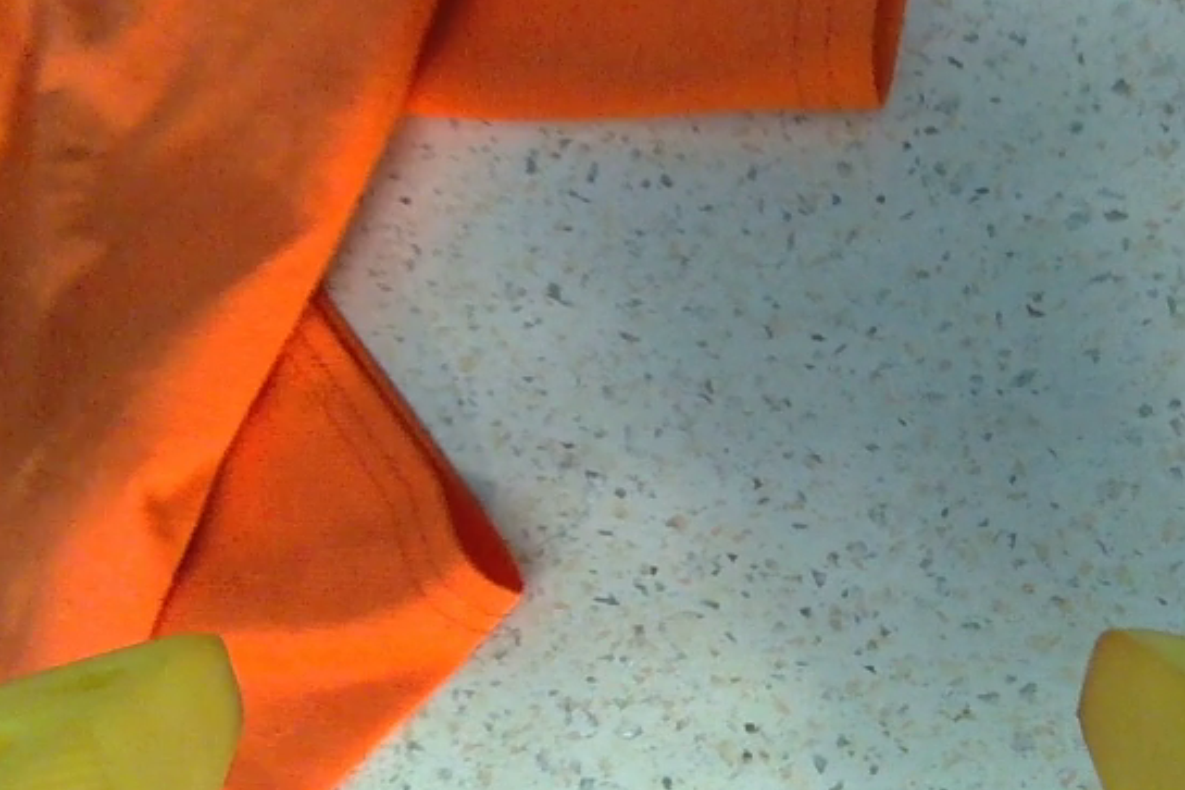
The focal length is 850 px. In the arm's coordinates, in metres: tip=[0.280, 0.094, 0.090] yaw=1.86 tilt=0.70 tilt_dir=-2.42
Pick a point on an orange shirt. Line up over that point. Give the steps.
Orange shirt: at (359, 549)
Going straight down, the gripper lands at: (792, 600)
Gap right in the picture ≈ -0.097 m
Gap up in the picture ≈ 0.009 m
Picture right, in the arm's axes = (cos(yaw), sin(yaw)) = (cos(1.86), sin(1.86)) = (-0.285, 0.958)
Picture up, in the arm's axes = (-sin(yaw), cos(yaw)) = (-0.958, -0.285)
Move = gap right · picture right + gap up · picture up = -0.097 · (-0.285, 0.958) + 0.009 · (-0.958, -0.285) = (0.019, -0.095) m
New position = tip + move = (0.280, 0.094) + (0.019, -0.095) = (0.299, -0.001) m
Length of the move = √(0.019² + (-0.095)²) = 0.097 m
Already lined up (within 0.02 m)? 0.097 ≥ 0.02, so no
